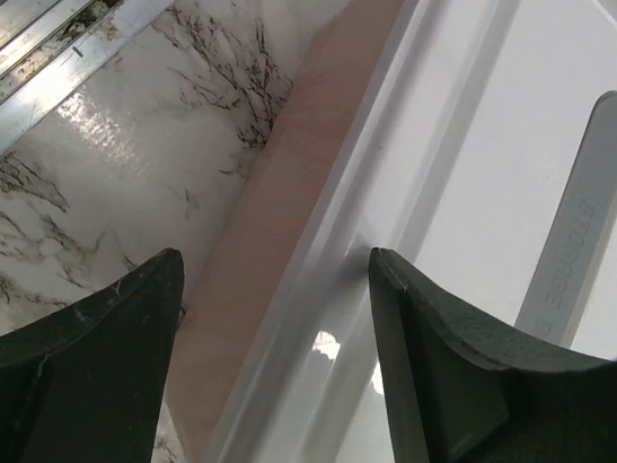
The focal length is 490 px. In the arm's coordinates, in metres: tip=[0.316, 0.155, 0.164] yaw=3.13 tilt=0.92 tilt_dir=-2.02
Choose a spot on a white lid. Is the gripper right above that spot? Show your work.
White lid: at (538, 27)
Going straight down, the gripper lands at: (159, 214)
Offset right in the picture ~ 0.106 m
Offset up in the picture ~ 0.080 m
Picture right, in the arm's axes = (cos(yaw), sin(yaw)) = (cos(3.13), sin(3.13)) = (-1.000, 0.012)
Picture up, in the arm's axes = (-sin(yaw), cos(yaw)) = (-0.012, -1.000)
Move = offset right * picture right + offset up * picture up = 0.106 * (-1.000, 0.012) + 0.080 * (-0.012, -1.000) = (-0.107, -0.079) m
Goal = tip + move = (0.316, 0.155) + (-0.107, -0.079) = (0.209, 0.076) m
Length of the move = sqrt((-0.107)**2 + (-0.079)**2) = 0.133 m
Lined up (within 0.02 m)? 0.133 >= 0.02, so no
